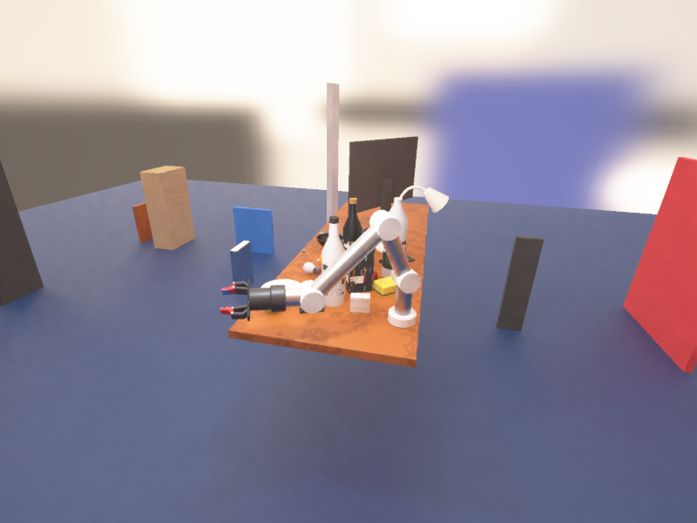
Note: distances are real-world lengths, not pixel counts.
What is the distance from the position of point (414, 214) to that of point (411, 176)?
0.332m

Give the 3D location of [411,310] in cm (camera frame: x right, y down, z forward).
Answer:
(19.9, 15.5, 115.7)

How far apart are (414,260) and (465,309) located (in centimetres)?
121.1

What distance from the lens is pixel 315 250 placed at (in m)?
1.697

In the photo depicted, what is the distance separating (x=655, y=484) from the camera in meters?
1.434

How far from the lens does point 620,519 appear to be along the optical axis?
1.306m

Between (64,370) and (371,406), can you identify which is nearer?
(371,406)

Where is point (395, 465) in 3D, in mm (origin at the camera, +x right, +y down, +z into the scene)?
(188, 823, 1479)

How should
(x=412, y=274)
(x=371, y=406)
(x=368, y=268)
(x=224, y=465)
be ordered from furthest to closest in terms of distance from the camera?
1. (x=371, y=406)
2. (x=224, y=465)
3. (x=368, y=268)
4. (x=412, y=274)

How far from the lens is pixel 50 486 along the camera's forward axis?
4.483 ft

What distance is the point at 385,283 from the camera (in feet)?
4.352

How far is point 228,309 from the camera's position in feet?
3.130

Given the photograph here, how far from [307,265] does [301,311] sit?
11.53 inches

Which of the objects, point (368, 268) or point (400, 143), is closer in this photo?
point (368, 268)

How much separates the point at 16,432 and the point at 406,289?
1.796 meters

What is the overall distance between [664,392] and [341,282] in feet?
6.202

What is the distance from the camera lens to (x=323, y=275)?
1.007 metres

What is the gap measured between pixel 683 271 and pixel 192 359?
9.372 feet

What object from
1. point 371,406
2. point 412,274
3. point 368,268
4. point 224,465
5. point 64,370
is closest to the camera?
point 412,274

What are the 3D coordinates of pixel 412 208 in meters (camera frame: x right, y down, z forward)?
(0.420, -0.346, 2.412)

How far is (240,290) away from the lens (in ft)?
3.289

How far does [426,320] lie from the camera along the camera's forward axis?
247.9 centimetres
